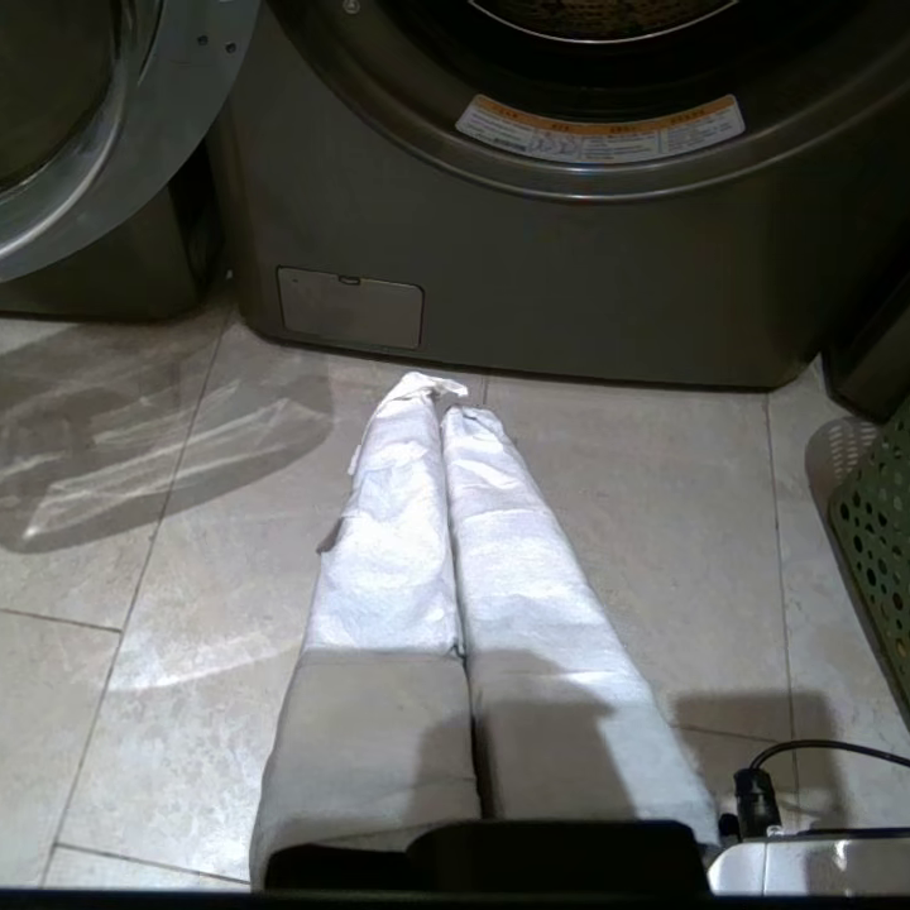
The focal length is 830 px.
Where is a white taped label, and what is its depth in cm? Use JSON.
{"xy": [539, 137], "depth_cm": 71.3}
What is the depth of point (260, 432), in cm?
93.9
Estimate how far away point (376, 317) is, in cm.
91.2
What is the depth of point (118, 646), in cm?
81.3
